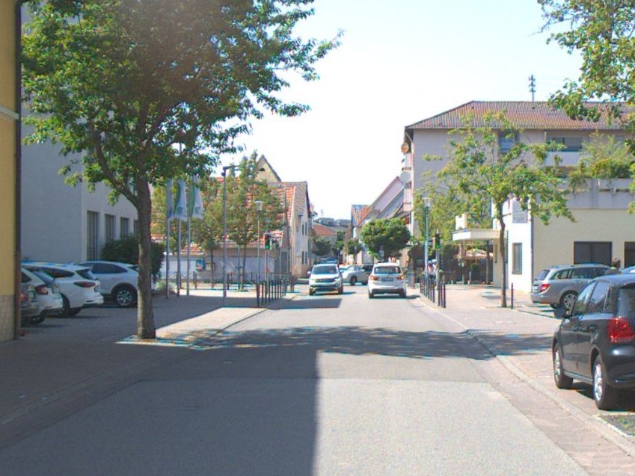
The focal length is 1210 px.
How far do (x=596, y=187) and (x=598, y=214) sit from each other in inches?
51.2

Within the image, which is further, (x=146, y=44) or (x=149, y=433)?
(x=146, y=44)

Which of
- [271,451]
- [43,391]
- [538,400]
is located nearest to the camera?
[271,451]

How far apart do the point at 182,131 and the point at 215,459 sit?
1722 cm

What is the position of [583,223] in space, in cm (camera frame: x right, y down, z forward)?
(1285, -70, 5784)

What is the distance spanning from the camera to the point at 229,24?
27.1 m

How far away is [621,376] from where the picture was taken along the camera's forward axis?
12716 mm

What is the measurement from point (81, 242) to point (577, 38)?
35.2m

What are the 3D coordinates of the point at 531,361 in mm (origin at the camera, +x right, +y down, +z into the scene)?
(3449, 1898, 19244)

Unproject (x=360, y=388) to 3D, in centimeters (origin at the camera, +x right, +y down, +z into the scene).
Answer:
(56, 187, 1567)

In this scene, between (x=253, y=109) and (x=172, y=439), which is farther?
(x=253, y=109)

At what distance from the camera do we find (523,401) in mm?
14322

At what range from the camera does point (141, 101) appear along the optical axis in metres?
25.0

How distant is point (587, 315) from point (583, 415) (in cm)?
168

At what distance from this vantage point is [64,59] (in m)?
28.2

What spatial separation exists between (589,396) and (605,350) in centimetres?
106

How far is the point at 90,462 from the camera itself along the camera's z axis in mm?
10892

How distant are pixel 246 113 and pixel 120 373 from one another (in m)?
11.1

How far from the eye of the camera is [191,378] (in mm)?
17983

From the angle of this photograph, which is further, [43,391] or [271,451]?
[43,391]

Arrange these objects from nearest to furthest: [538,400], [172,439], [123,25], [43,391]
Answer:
1. [172,439]
2. [538,400]
3. [43,391]
4. [123,25]

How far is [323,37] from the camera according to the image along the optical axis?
28292 millimetres

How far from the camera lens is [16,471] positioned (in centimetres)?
1063
